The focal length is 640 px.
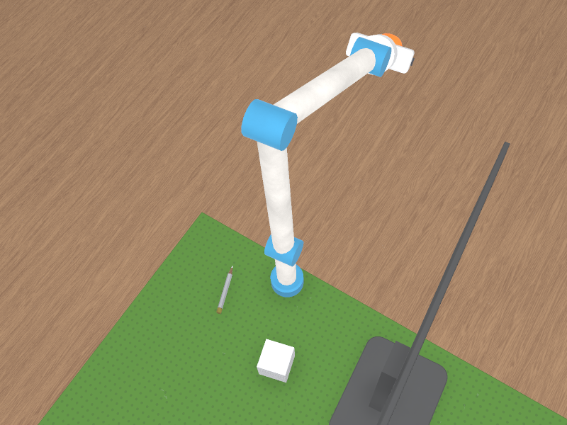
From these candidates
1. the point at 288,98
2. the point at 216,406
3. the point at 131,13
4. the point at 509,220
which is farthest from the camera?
the point at 131,13

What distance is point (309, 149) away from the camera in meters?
2.34

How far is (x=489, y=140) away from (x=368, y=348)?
1.30 meters

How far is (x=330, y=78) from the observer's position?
95.5 centimetres

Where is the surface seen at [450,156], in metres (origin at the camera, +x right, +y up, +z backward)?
(0.598, 0.199, -2.300)

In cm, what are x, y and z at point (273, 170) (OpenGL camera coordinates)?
(-1.5, 6.0, -91.9)

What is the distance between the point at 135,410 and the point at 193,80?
1.55 metres

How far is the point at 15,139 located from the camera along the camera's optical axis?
2.42 m

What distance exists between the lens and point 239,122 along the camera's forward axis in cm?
241.0

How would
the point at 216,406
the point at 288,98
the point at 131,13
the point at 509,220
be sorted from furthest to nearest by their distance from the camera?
1. the point at 131,13
2. the point at 509,220
3. the point at 216,406
4. the point at 288,98

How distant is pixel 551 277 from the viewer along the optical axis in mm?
2073

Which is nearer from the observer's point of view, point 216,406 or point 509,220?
point 216,406

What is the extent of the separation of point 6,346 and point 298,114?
157.7cm

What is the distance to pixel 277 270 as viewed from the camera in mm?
1279

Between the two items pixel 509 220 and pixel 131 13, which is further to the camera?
pixel 131 13

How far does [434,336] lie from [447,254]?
285mm

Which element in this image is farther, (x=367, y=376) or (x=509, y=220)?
(x=509, y=220)

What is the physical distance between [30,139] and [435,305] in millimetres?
2014

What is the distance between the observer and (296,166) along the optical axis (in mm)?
2309

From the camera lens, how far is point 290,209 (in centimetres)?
105.2

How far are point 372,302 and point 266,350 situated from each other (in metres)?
0.88

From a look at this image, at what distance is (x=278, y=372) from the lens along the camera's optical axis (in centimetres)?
122.3

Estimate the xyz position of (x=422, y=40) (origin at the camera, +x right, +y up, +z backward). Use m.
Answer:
(0.552, 0.684, -2.558)
